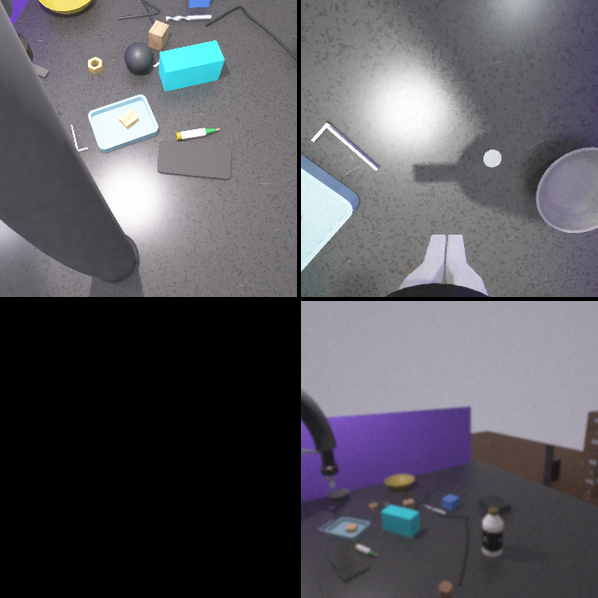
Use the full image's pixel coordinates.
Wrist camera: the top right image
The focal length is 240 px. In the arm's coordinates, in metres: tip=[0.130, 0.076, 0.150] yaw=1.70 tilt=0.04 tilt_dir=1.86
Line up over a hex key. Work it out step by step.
Hex key: at (344, 140)
Where the gripper would land: (449, 176)
Error right in the picture ~ -0.104 m
Error up in the picture ~ 0.044 m
Picture right, in the arm's axes = (cos(yaw), sin(yaw)) = (cos(1.70), sin(1.70)) = (-0.129, 0.992)
Picture up, in the arm's axes = (-sin(yaw), cos(yaw)) = (-0.992, -0.129)
Move = error right * picture right + error up * picture up = -0.104 * (-0.129, 0.992) + 0.044 * (-0.992, -0.129) = (-0.030, -0.109) m
Target = tip + move = (0.130, 0.076) + (-0.030, -0.109) = (0.100, -0.033) m
Distance to move = sqrt((-0.030)**2 + (-0.109)**2) = 0.113 m
Lined up already (within 0.02 m)? 0.113 >= 0.02, so no
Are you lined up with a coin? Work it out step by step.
Coin: at (492, 158)
Where the gripper would land: (449, 176)
Error right in the picture ~ 0.046 m
Error up in the picture ~ 0.020 m
Picture right, in the arm's axes = (cos(yaw), sin(yaw)) = (cos(1.70), sin(1.70)) = (-0.129, 0.992)
Picture up, in the arm's axes = (-sin(yaw), cos(yaw)) = (-0.992, -0.129)
Move = error right * picture right + error up * picture up = 0.046 * (-0.129, 0.992) + 0.020 * (-0.992, -0.129) = (-0.026, 0.043) m
Target = tip + move = (0.130, 0.076) + (-0.026, 0.043) = (0.104, 0.119) m
Distance to move = sqrt((-0.026)**2 + 0.043**2) = 0.050 m
Lined up (within 0.02 m)? 0.050 >= 0.02, so no
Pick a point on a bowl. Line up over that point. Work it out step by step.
Bowl: at (583, 190)
Where the gripper would land: (449, 176)
Error right in the picture ~ 0.151 m
Error up in the picture ~ -0.020 m
Picture right, in the arm's axes = (cos(yaw), sin(yaw)) = (cos(1.70), sin(1.70)) = (-0.129, 0.992)
Picture up, in the arm's axes = (-sin(yaw), cos(yaw)) = (-0.992, -0.129)
Move = error right * picture right + error up * picture up = 0.151 * (-0.129, 0.992) + (-0.020) * (-0.992, -0.129) = (0.000, 0.152) m
Target = tip + move = (0.130, 0.076) + (0.000, 0.152) = (0.130, 0.228) m
Distance to move = sqrt(0.000**2 + 0.152**2) = 0.152 m
Lined up already (within 0.02 m)? 0.152 >= 0.02, so no
